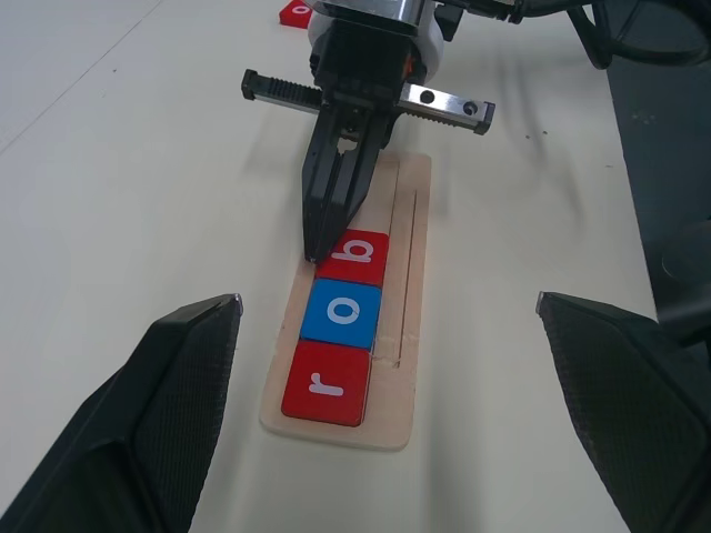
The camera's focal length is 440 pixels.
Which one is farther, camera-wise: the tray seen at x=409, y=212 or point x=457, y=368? The tray seen at x=409, y=212, by depth.
